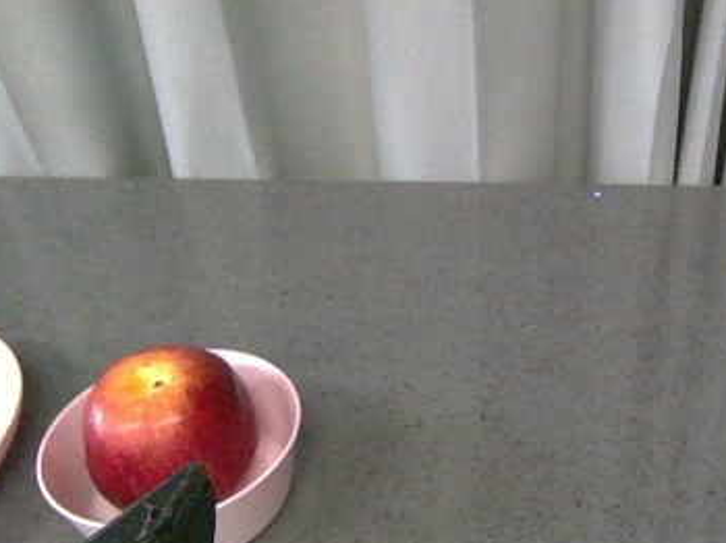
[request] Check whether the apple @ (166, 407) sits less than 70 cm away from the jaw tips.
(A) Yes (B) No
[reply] A
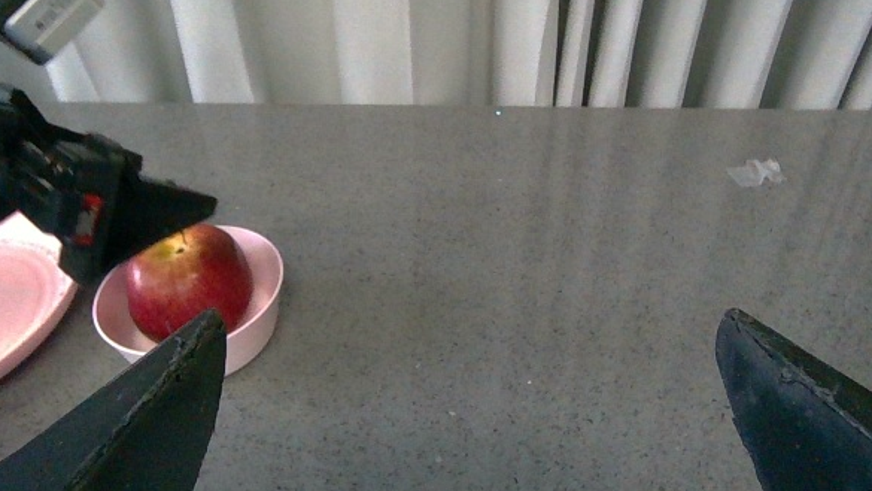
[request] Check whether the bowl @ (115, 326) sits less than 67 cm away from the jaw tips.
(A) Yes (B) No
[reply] A
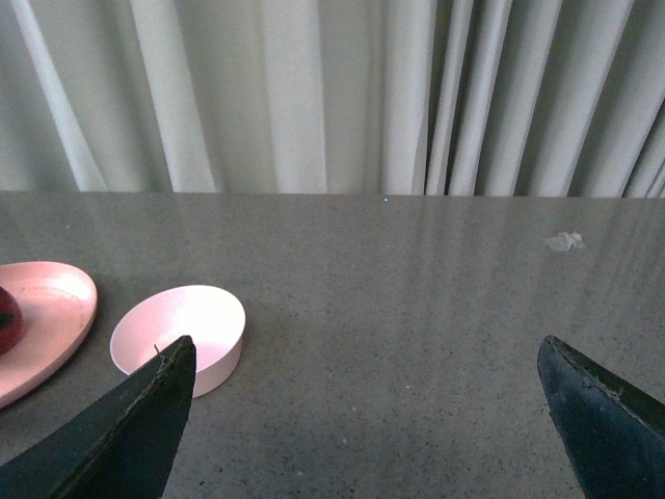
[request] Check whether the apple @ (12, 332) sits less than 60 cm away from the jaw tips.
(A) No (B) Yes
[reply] B
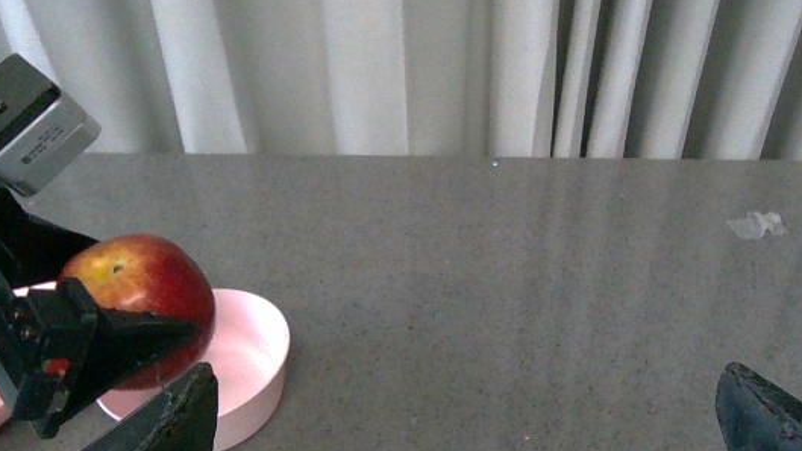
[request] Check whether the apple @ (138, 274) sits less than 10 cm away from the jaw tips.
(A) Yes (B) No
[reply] B
